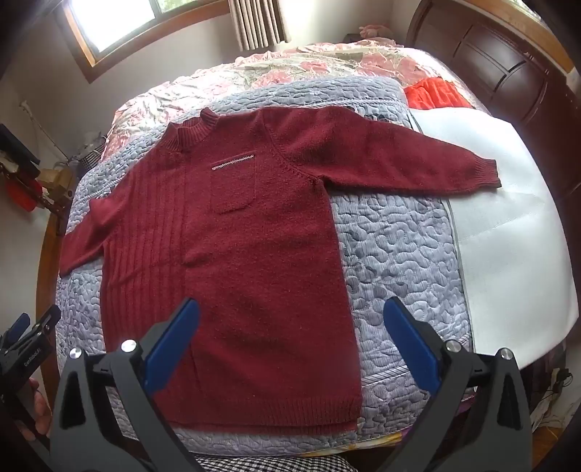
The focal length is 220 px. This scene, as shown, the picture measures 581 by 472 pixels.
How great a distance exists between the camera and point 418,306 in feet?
0.928

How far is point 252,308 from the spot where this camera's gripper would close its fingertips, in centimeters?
18.5

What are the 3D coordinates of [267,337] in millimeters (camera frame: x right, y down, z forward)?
(-34, 134, 282)

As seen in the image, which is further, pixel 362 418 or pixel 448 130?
pixel 448 130

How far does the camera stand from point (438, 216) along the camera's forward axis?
33.2cm

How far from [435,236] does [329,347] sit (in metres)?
0.248

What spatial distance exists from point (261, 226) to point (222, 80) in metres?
1.045

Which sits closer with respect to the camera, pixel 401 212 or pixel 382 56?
pixel 401 212

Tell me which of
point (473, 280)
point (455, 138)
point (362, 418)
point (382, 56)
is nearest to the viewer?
point (362, 418)

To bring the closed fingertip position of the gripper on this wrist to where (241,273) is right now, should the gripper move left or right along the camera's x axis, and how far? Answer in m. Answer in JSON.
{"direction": "left", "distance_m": 0.073}

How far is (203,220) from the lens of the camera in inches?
13.94

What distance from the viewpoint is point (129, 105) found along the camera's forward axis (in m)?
0.949

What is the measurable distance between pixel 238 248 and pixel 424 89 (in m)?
0.870

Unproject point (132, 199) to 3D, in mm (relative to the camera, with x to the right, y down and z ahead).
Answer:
(-349, -86, 393)

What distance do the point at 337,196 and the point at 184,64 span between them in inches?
72.11

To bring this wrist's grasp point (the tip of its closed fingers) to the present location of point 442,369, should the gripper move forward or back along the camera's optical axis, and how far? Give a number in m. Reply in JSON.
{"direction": "back", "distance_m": 0.069}

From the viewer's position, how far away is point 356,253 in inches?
12.56

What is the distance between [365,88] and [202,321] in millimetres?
537

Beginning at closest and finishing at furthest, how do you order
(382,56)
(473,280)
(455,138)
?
(473,280) < (455,138) < (382,56)

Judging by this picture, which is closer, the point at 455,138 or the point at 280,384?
the point at 280,384

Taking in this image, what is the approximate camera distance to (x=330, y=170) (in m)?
0.345

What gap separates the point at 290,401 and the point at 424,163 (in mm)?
453

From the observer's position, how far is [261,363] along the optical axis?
0.272 m

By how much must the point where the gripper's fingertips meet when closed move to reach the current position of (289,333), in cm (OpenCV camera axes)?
(-0.4, 9.1, 15.2)

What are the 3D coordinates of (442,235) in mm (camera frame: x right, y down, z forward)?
(260, -6, 322)

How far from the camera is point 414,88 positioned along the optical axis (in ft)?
2.039

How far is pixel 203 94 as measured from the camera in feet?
2.922
